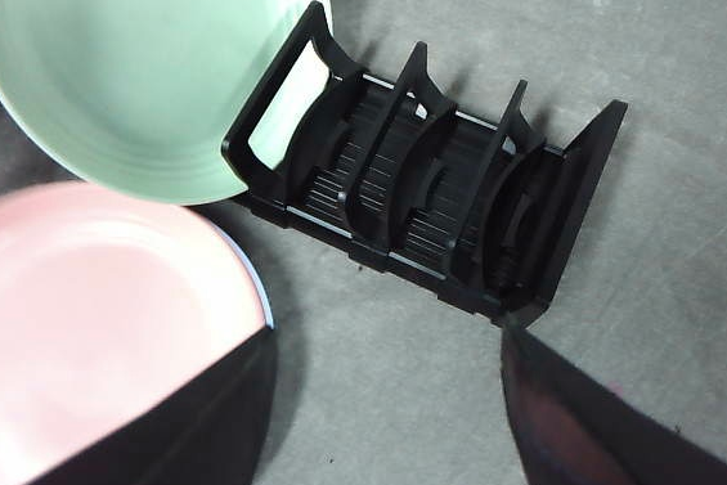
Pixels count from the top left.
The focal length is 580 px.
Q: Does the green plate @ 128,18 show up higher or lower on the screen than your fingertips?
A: The green plate @ 128,18 is higher in the camera image.
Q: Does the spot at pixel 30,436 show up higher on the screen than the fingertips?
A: No.
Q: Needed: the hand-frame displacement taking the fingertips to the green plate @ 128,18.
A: Travel 0.14 m to the left, 0.05 m up and 0.22 m forward.
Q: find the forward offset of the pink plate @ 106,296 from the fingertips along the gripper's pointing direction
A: Roughly 0.20 m ahead of the tips.
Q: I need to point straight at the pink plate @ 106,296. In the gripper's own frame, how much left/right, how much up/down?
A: The in-plane displacement from the gripper axis to the pink plate @ 106,296 amounts to 0.17 m to the left and 0.10 m down.
